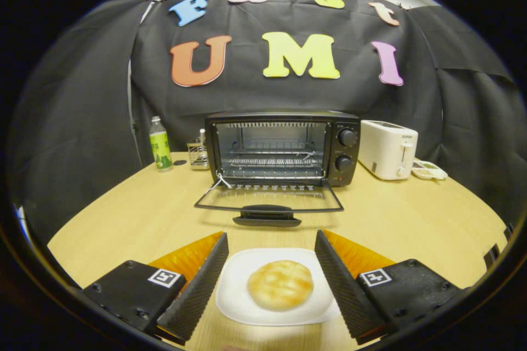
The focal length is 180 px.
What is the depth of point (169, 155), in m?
0.540
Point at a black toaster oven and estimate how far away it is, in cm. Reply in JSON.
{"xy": [281, 152], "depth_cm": 55.0}
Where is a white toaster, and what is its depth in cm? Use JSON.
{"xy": [389, 140], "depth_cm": 39.7}
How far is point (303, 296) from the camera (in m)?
0.147
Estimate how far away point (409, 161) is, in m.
0.403
